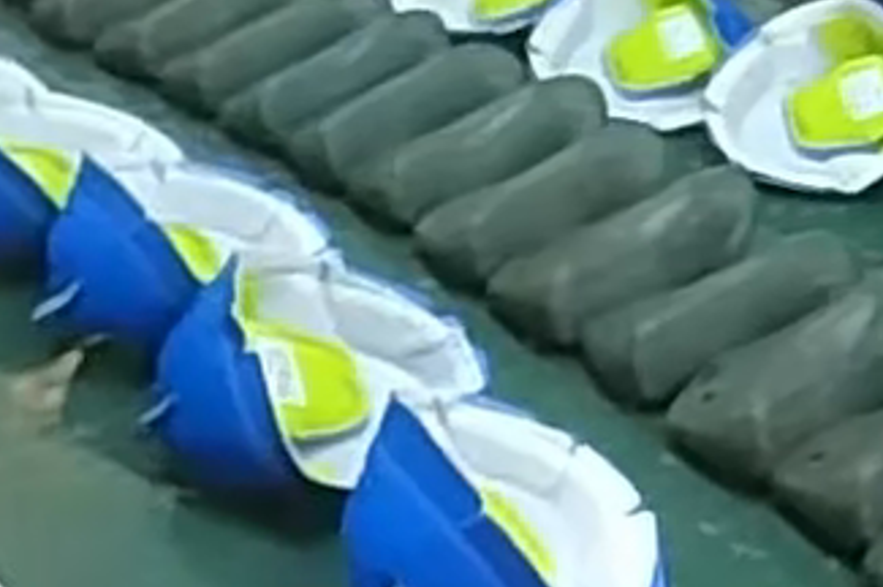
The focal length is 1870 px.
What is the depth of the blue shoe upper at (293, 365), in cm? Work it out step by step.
Edges: (152, 381), (486, 381)
Physical span ≈ 15.7 cm
Apparent span = 486 - 152 = 334 px
Depth = focal length · physical span / apparent span = 1870 · 15.7 / 334 = 87.9 cm
